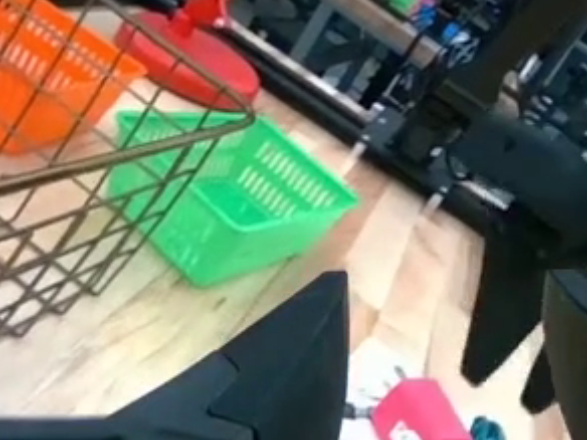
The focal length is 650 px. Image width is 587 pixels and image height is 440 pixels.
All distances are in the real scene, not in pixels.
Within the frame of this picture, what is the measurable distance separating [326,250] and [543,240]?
0.28 m

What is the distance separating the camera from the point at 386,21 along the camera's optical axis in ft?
5.81

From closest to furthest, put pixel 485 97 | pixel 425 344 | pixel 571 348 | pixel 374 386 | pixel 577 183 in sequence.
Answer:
1. pixel 571 348
2. pixel 577 183
3. pixel 374 386
4. pixel 425 344
5. pixel 485 97

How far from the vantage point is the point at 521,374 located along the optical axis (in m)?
0.51

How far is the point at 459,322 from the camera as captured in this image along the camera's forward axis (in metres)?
0.53

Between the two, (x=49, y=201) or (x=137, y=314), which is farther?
(x=49, y=201)

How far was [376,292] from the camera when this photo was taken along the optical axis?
0.50 metres

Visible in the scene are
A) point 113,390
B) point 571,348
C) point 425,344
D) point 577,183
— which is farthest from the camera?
point 425,344

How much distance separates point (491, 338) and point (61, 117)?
29.9 cm

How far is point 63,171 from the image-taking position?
8.01 inches

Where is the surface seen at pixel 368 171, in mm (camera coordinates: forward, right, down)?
(720, 86, -54)

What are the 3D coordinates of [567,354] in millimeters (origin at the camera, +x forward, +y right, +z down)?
(90, 40, 20)

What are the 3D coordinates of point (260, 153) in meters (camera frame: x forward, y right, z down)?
(0.519, -0.024, -0.052)

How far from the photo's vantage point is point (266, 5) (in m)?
2.74

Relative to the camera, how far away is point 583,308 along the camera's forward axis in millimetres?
84

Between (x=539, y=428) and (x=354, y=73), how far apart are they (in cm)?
185.8

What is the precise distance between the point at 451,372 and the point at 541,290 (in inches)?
8.61

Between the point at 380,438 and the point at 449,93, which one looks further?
the point at 449,93

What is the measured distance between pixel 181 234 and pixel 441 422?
0.591 feet

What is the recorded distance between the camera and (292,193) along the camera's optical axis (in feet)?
1.66

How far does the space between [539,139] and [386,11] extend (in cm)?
169.2

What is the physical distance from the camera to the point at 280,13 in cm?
264.4

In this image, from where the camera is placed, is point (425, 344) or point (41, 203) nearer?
point (41, 203)
